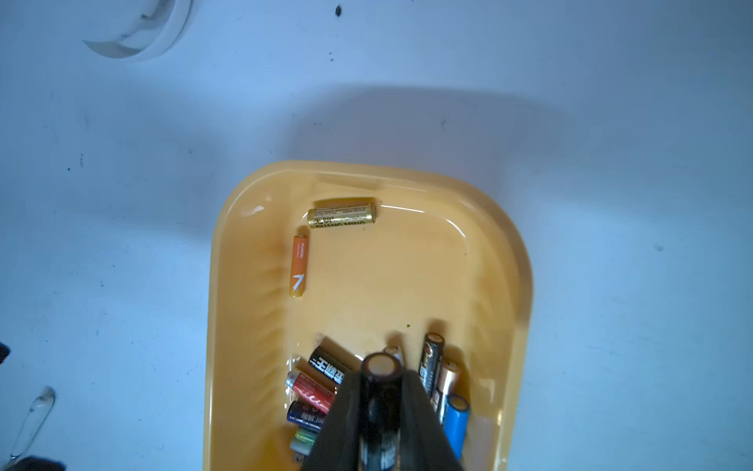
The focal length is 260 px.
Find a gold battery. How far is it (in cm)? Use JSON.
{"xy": [346, 214], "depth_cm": 18.0}
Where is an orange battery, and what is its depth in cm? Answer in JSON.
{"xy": [299, 241], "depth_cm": 19.3}
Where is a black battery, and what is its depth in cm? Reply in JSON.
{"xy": [304, 414], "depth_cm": 20.0}
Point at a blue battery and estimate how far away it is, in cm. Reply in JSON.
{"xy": [459, 409], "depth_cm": 16.9}
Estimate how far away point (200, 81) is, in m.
0.21
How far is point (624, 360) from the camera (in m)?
0.16
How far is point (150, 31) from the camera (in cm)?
21.6
